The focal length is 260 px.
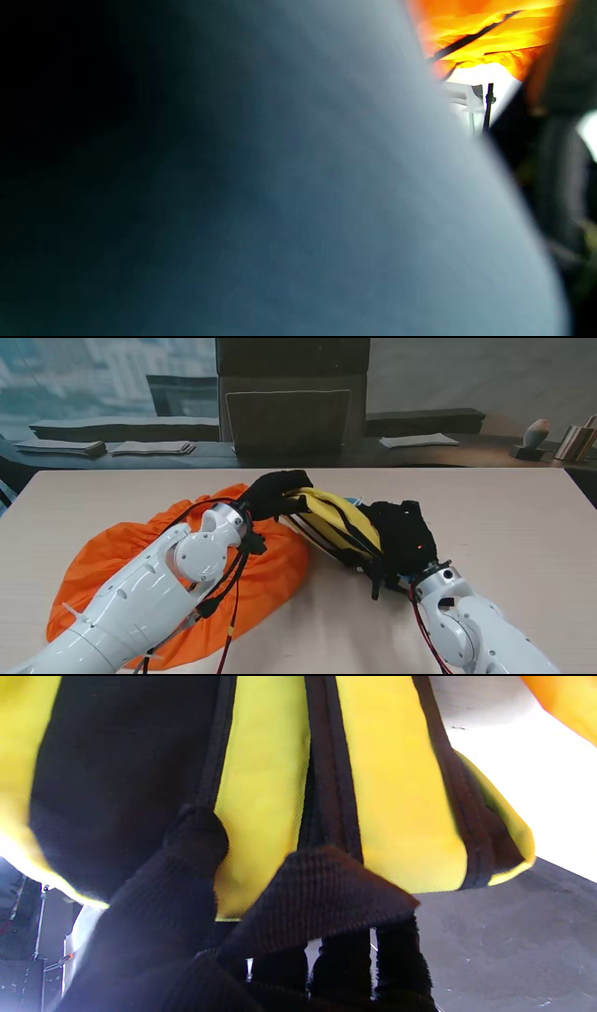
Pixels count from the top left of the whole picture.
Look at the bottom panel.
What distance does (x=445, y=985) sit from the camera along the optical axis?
35.1 cm

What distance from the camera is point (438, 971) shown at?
0.364m

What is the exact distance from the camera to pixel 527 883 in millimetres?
341

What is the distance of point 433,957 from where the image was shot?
1.228 ft

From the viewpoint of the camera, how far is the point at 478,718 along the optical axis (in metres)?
0.239

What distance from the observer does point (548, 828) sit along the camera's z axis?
28.8cm

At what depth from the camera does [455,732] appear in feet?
0.871

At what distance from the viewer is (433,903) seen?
0.404 meters

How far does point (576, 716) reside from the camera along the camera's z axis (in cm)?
13.2
